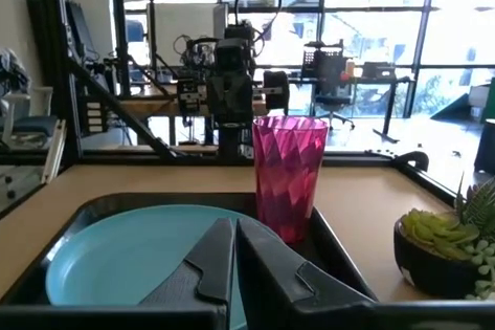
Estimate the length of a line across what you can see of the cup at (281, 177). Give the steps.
Physical size ≈ 7.3 cm
Opposite edges: (255, 172), (315, 184)
Size in pixels = √((315 − 255)² + (184 − 172)²) = 61 px
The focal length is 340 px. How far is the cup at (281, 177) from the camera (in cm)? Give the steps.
Depth = focal length × physical size ÷ size in pixels = 340 × 7.3 ÷ 61 = 40.7 cm
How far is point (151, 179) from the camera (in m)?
0.702
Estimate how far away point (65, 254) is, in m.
0.386
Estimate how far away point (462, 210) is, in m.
0.338
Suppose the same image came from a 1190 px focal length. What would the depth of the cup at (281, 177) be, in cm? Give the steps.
Depth = focal length × physical size ÷ size in pixels = 1190 × 7.3 ÷ 61 = 142.4 cm
